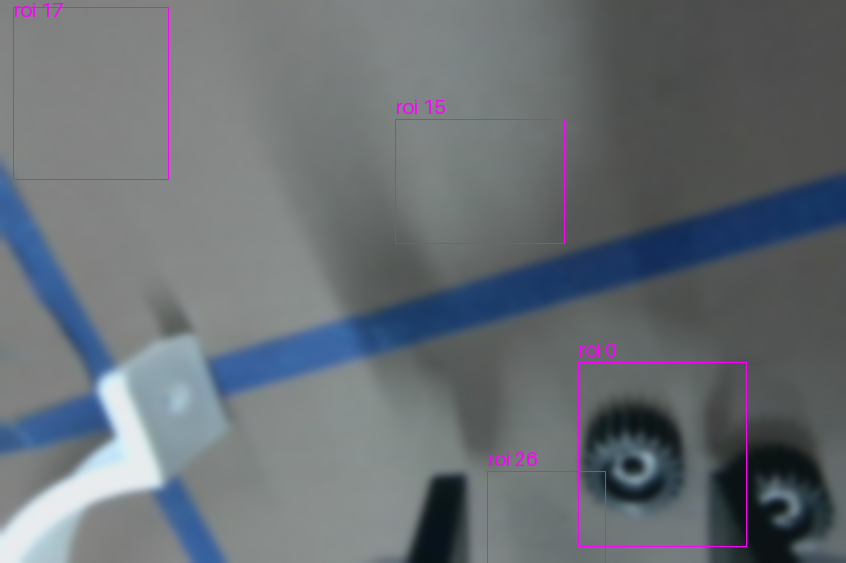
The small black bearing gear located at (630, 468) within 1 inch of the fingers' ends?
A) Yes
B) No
A)
